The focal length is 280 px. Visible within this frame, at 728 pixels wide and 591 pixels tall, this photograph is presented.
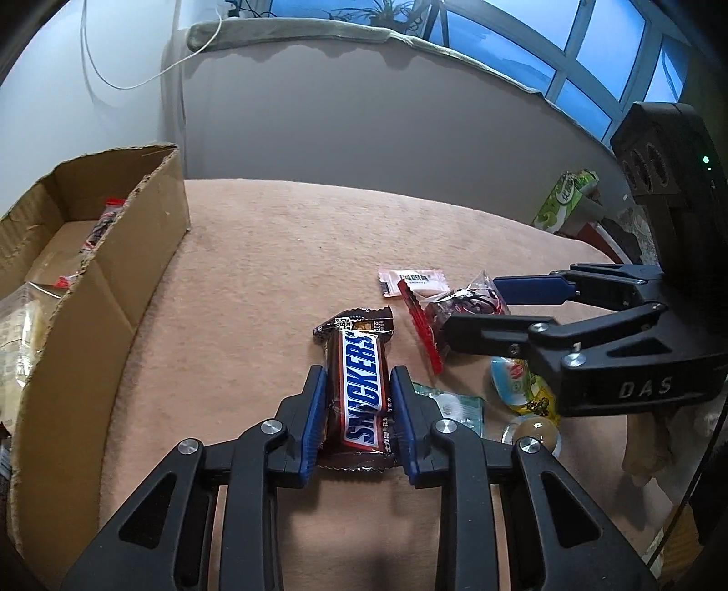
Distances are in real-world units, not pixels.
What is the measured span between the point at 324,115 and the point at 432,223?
46.9 cm

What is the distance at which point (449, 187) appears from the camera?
70.1 cm

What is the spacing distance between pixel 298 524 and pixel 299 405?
0.057 m

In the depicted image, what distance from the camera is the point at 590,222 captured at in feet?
1.999

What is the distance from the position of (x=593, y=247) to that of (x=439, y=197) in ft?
1.555

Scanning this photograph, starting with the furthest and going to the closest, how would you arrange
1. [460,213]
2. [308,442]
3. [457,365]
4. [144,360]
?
[460,213] > [457,365] > [144,360] > [308,442]

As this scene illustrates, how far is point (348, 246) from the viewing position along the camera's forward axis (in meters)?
0.193

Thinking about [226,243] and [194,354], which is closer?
[194,354]

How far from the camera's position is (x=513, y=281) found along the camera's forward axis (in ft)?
0.535

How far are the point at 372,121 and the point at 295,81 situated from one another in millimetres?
200

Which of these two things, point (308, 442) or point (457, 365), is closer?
point (308, 442)

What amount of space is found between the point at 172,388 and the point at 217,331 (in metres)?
0.039

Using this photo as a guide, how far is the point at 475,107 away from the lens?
20.16 inches

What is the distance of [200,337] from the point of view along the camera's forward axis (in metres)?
0.129

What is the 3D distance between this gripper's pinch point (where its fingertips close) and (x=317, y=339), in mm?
30

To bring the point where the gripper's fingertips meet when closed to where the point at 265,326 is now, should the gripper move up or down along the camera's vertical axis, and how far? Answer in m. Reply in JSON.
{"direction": "up", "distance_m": 0.022}

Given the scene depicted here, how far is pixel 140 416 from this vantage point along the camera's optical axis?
0.309 ft

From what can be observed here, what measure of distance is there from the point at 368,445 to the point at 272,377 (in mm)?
57

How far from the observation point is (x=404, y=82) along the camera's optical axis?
0.466 metres

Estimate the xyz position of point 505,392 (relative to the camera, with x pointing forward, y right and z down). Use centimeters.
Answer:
(13.3, 8.0, 4.9)

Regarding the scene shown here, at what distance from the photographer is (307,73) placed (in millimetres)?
434

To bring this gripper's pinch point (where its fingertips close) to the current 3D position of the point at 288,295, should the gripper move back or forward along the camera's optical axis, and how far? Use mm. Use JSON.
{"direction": "forward", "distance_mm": 27}

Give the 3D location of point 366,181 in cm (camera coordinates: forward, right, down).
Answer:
(67.0, 2.0, -31.0)

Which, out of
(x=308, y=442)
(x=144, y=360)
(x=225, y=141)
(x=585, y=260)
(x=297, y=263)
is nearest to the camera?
(x=308, y=442)

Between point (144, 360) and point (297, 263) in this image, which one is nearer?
point (144, 360)

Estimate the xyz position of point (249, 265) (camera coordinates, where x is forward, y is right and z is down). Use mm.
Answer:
(164, -69, -23)

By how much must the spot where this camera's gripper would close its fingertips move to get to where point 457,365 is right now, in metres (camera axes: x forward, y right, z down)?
(0.023, 0.057, 0.002)
